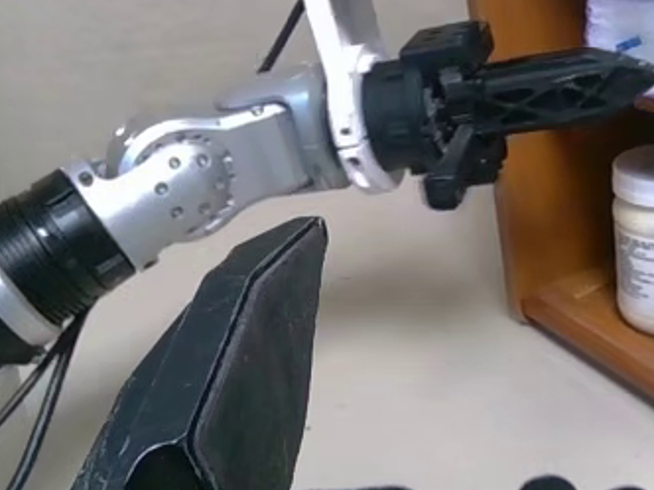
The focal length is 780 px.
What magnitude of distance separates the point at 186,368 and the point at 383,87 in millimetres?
237

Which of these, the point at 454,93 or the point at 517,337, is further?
the point at 517,337

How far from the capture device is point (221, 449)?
0.076 metres

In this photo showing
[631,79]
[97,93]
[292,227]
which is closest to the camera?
[292,227]

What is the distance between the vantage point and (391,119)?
30.0cm

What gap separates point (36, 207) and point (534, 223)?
0.245m

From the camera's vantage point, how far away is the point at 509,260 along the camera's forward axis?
42.1 cm

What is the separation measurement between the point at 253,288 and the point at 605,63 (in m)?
0.231

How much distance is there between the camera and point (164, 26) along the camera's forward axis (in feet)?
2.419

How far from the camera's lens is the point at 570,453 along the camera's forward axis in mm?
360

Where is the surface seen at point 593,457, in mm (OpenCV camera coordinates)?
(123, 99, 355)

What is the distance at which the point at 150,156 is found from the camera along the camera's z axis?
0.312 meters

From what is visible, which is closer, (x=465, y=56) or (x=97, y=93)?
(x=465, y=56)

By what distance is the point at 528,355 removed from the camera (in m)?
0.439

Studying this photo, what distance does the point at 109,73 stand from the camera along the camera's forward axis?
73.9 centimetres

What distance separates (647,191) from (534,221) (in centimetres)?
8.1

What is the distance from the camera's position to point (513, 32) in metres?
0.370

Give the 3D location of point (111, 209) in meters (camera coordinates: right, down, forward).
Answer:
(-0.082, -0.014, 0.311)

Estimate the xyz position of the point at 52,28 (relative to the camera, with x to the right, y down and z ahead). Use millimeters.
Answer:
(-243, -194, 711)

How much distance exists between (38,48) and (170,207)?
1.550 feet

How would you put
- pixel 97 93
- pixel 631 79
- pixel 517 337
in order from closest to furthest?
pixel 631 79
pixel 517 337
pixel 97 93

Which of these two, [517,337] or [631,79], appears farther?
[517,337]

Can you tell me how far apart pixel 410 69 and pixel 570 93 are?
0.206 ft
